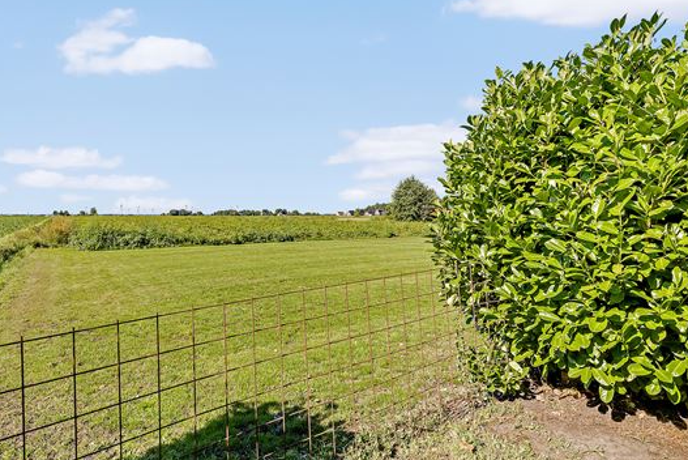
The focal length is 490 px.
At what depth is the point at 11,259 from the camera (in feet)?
69.8

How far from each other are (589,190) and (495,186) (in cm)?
84

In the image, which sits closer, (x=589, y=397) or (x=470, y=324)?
(x=589, y=397)

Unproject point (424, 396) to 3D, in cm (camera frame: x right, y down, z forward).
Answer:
(79, 167, 506)

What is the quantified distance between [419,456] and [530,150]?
2789 millimetres

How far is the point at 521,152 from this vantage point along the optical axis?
4.65 metres

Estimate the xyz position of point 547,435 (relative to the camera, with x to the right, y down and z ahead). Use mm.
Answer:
(1638, 1672, 4206)

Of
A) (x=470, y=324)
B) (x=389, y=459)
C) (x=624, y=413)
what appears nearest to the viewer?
(x=389, y=459)

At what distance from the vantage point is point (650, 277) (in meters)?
3.91

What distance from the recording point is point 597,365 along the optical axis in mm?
4213

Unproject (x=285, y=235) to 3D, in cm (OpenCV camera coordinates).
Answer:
(-490, 47, 3955)

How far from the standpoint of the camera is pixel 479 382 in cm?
503

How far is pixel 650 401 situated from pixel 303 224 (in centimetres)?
3807

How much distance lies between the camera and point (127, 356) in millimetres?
7084

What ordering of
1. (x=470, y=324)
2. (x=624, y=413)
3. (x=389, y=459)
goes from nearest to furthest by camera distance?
(x=389, y=459), (x=624, y=413), (x=470, y=324)

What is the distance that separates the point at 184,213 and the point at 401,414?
5888 centimetres

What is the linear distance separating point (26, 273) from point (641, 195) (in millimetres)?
18992

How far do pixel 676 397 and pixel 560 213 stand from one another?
1570 mm

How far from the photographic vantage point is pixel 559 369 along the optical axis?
5.00m

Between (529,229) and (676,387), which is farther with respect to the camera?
(529,229)

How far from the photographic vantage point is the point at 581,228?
4068mm

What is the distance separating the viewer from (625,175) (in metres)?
3.98

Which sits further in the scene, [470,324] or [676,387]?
[470,324]
